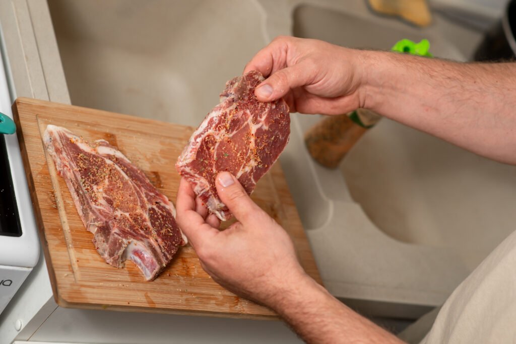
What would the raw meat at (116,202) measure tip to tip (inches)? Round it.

8in

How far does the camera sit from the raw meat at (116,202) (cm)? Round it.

82cm

